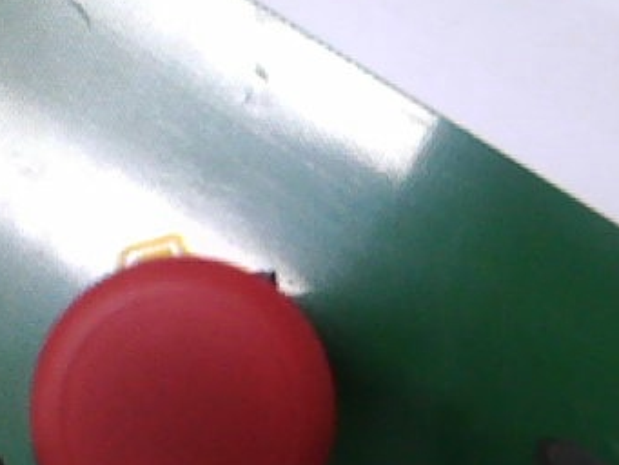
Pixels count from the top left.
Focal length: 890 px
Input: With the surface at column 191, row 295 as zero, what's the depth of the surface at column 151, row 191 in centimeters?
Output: 7.7 centimetres
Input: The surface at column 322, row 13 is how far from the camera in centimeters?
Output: 26.4 centimetres
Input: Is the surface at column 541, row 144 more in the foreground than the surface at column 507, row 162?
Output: no
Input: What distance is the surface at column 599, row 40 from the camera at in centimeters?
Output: 27.0 centimetres
